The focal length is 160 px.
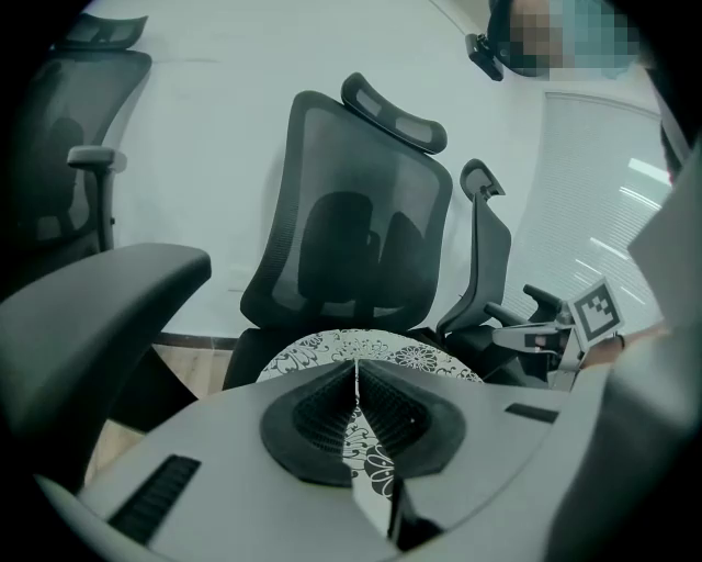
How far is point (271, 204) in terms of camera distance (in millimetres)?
452

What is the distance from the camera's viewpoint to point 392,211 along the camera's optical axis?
1.204ft

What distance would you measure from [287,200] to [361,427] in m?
0.363

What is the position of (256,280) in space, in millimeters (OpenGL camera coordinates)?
(-169, -1, -265)

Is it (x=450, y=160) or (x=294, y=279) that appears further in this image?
(x=450, y=160)

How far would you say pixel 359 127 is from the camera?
325 millimetres

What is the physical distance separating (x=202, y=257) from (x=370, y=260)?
0.303m

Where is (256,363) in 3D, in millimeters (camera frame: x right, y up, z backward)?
(-143, -124, -210)

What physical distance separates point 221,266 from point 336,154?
485 millimetres

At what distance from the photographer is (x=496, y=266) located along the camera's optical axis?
2.114ft

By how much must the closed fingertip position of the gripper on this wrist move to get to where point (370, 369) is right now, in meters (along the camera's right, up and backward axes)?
(0.002, 0.000, 0.019)

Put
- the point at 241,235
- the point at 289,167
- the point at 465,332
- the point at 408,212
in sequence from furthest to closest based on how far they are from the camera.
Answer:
1. the point at 465,332
2. the point at 241,235
3. the point at 408,212
4. the point at 289,167

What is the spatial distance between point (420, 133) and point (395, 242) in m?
0.379

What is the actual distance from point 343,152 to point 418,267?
0.331 metres

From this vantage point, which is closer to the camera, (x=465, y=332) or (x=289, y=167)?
(x=289, y=167)

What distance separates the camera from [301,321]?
0.328 metres

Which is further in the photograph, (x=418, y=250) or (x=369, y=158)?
(x=418, y=250)

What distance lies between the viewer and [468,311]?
1.773 feet

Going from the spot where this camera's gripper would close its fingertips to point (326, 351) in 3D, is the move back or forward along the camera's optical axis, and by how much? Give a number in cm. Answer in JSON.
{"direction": "forward", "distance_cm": 15.6}

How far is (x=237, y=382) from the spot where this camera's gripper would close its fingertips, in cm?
19.9

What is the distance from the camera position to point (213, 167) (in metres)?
0.328

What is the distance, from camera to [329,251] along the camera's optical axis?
31.7 centimetres

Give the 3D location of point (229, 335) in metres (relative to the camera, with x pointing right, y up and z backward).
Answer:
(-0.506, -0.227, -0.573)

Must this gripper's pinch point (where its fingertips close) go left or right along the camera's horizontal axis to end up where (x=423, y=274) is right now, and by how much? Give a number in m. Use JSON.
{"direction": "right", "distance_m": 0.184}

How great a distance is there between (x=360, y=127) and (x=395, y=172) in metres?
0.146

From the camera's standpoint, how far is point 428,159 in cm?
42.9

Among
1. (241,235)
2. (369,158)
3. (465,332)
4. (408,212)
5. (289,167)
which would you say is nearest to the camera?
(289,167)
